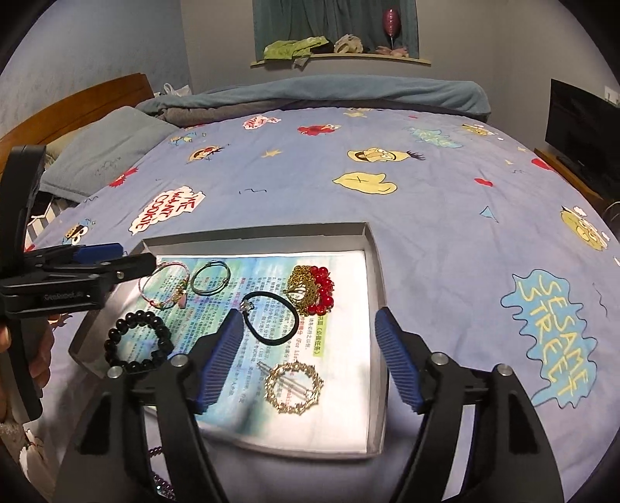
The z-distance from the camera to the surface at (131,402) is 55 millimeters.
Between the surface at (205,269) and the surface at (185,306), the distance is 52 millimeters.
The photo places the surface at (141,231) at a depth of 347 millimeters.
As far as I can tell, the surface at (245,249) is 259 millimeters from the camera.
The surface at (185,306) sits 218 millimeters from the camera.
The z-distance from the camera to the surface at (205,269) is 256 millimeters.
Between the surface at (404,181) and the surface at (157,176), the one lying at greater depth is the surface at (157,176).
